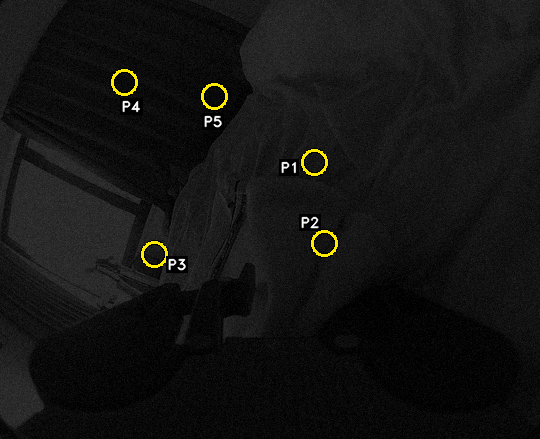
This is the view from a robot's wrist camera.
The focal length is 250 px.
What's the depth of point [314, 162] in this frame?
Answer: 21 cm
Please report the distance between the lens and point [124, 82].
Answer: 130 cm
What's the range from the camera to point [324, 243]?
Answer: 9 cm
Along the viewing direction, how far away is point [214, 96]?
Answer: 152 cm
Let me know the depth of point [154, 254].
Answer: 158 cm
